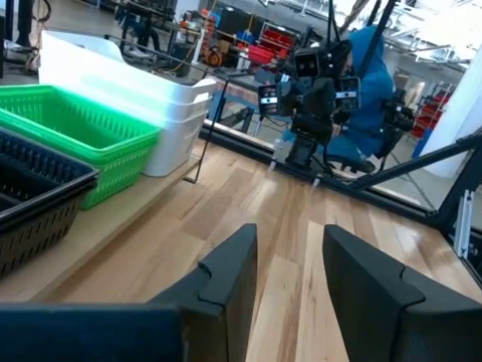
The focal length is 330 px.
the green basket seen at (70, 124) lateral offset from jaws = 24.9 cm left.
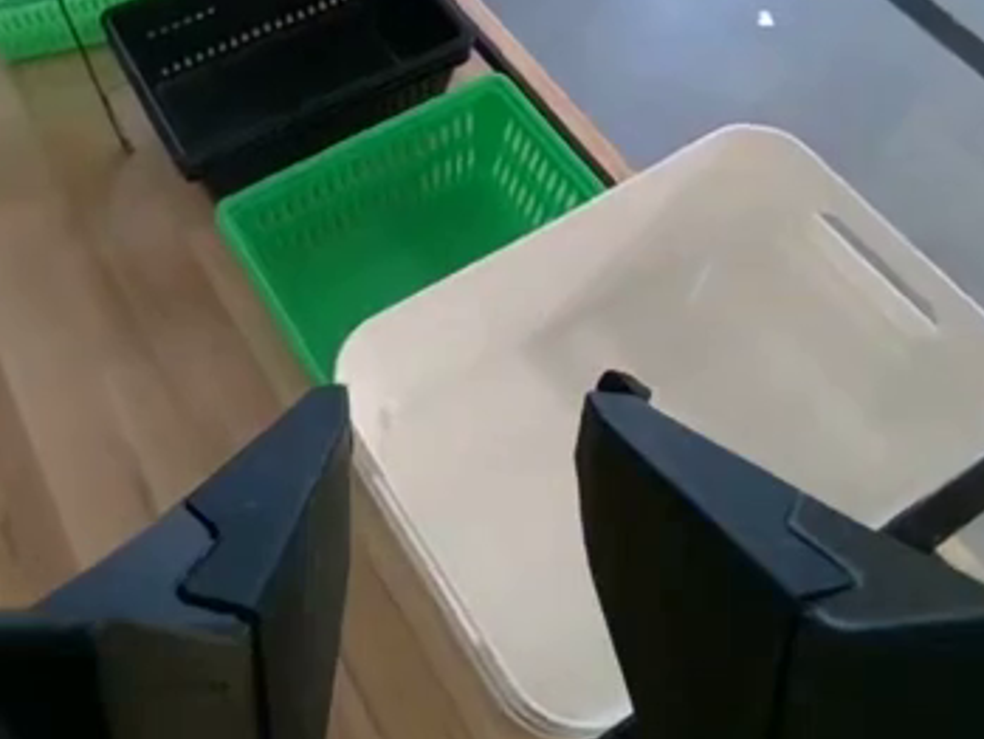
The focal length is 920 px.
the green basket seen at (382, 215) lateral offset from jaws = 1.4 cm left.
